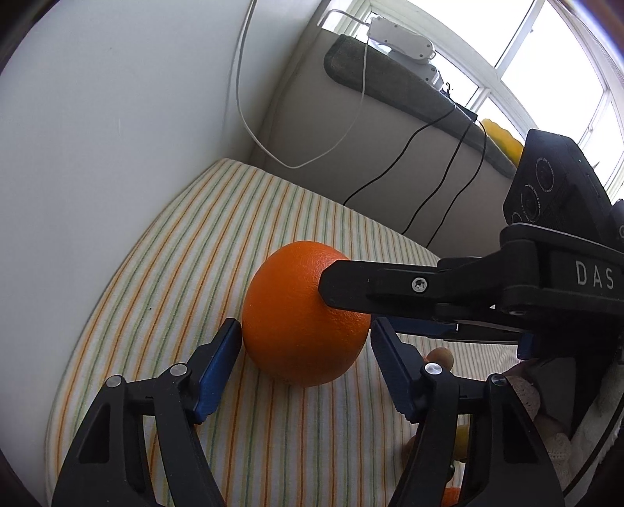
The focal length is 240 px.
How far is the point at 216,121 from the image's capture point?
17.2 cm

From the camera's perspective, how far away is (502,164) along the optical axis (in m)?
0.325

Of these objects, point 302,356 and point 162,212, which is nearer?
point 302,356

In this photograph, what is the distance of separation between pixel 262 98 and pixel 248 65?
10.5cm

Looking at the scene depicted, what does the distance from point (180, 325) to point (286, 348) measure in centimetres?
6.5

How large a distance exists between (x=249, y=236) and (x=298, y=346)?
108 millimetres

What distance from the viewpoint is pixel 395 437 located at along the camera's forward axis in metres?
0.115

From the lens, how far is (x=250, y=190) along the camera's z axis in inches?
8.26

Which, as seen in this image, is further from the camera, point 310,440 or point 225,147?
point 225,147

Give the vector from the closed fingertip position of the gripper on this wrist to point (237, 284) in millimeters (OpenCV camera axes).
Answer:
(-43, -19, 16)

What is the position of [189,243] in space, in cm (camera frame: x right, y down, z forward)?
(-7.9, -1.0, 14.8)

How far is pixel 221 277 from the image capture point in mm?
144

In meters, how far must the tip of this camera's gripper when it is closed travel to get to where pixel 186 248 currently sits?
0.091

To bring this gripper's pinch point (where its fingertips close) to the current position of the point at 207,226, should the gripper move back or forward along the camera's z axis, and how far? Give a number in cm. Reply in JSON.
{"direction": "forward", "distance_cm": 3.2}

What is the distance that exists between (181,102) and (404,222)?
16.83 inches

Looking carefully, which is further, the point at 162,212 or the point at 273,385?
the point at 162,212

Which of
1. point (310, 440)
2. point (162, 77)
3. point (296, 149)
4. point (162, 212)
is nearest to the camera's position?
point (162, 77)

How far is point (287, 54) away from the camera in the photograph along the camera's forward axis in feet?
0.793

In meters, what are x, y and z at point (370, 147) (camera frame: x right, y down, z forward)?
(0.105, -0.184, 0.354)

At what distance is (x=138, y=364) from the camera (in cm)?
8.9

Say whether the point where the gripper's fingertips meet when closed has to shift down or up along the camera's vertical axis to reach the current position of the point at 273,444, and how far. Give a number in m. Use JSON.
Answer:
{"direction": "down", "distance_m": 0.057}

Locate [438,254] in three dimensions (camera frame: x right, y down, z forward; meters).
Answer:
(0.310, -0.012, 0.506)

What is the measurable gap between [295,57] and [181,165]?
0.283m

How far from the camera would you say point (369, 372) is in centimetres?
14.3

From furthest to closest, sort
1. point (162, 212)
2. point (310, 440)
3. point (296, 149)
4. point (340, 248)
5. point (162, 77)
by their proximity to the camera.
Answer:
1. point (296, 149)
2. point (340, 248)
3. point (162, 212)
4. point (310, 440)
5. point (162, 77)

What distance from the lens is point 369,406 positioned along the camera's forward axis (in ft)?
0.411

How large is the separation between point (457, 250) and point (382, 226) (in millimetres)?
339
